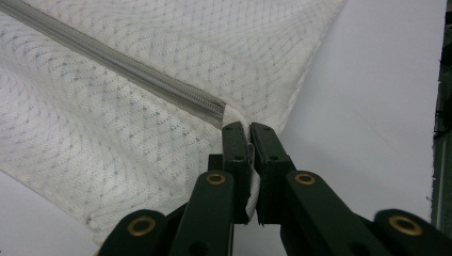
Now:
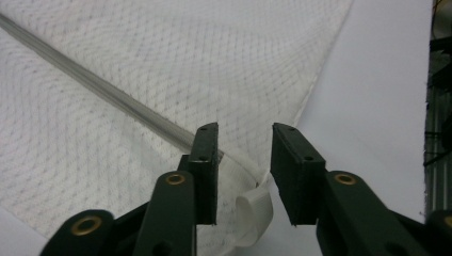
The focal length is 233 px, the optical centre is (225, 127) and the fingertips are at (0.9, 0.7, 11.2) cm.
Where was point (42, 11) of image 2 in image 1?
out of view
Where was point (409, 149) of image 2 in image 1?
[418, 131]
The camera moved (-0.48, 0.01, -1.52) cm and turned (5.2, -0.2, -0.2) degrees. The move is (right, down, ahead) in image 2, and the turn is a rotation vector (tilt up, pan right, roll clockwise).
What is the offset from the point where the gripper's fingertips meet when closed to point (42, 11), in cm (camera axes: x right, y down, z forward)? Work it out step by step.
Match in image 1: out of view, so can't triangulate
Depth ≈ 18.2 cm
Right of the camera ≈ -14.5 cm
Down from the camera ≈ -9.2 cm
From the fingertips = (right, down, depth) - fingertips = (-14.5, -9.2, 18.2) - (0.9, 0.7, 11.2) = (-15.4, -9.9, 7.0) cm
If I closed now, would that point be between the fingertips? no
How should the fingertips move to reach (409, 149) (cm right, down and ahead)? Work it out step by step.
Match in image 1: (418, 131)
Lens distortion: small
With the camera's turn undone = (418, 131) rotated by (-5.2, 0.2, 0.2) degrees = (420, 153)
Shift in x = 420 - 409 = 11 px
Pixels from centre = 420 - 225 = 195 px
Depth = (focal length * move right - pixels from centre * move ahead) / shift = (233 * (-0.48) - 195 * (-1.52)) / 11 = (-111.84 - (-296.4)) / 11 = 184.56 / 11 = 16.8 cm
Right of the camera ≈ 13.5 cm
Down from the camera ≈ 1.6 cm
From the fingertips = (right, down, depth) - fingertips = (13.5, 1.6, 16.8) - (0.9, 0.7, 11.2) = (12.6, 0.9, 5.6) cm
If I closed now, would that point be between the fingertips? no
